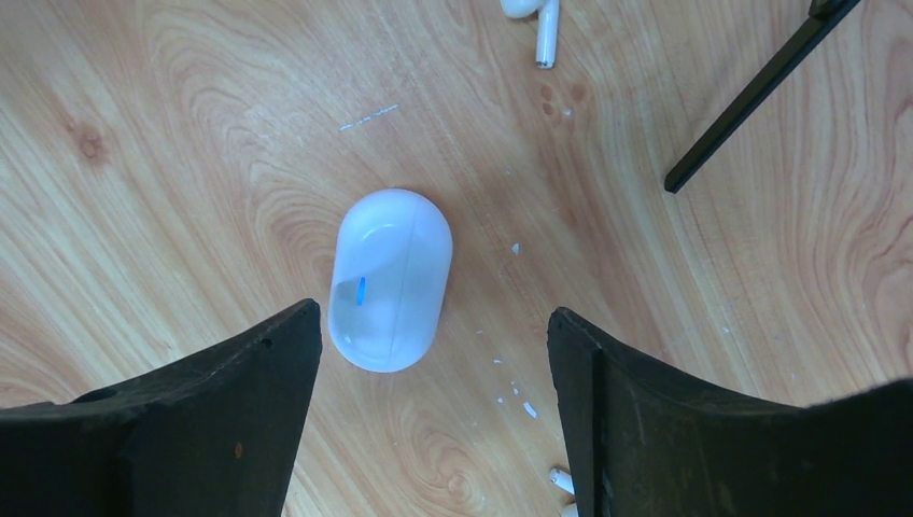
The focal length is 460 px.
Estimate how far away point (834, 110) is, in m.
0.155
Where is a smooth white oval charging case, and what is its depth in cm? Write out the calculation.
Position in the image: (394, 241)
Opposite edges: (376, 370), (402, 190)
Apparent span = sqrt((402 - 376)^2 + (370 - 190)^2) = 182 px
Actual span ≈ 6.4 cm
Depth = focal length * actual span / apparent span = 460 * 6.4 / 182 = 16.2 cm
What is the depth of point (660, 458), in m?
0.068
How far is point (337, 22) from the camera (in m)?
0.154
